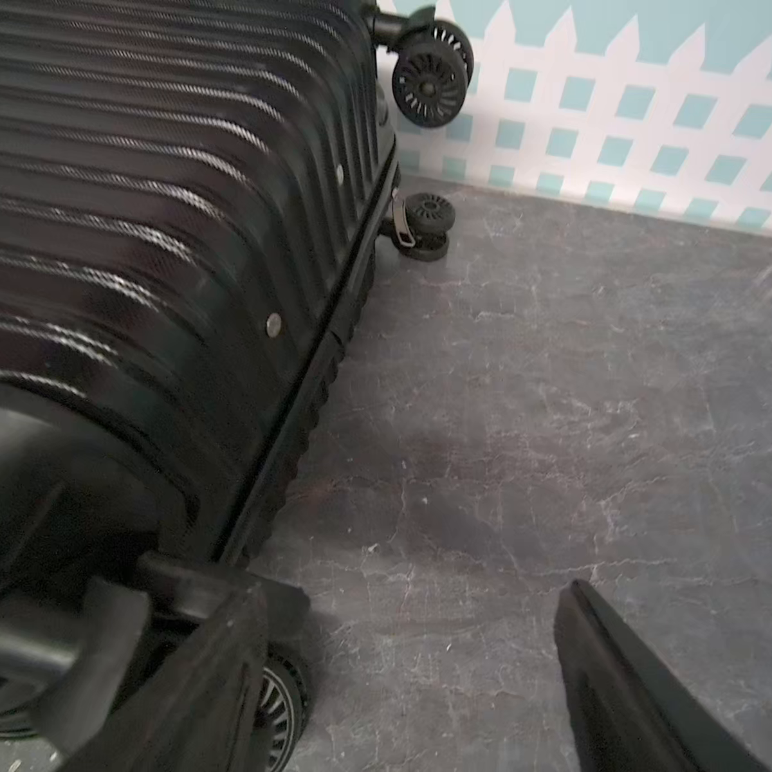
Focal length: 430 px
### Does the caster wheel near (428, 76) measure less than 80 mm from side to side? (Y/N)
Y.

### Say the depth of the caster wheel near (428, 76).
Around 364 mm.

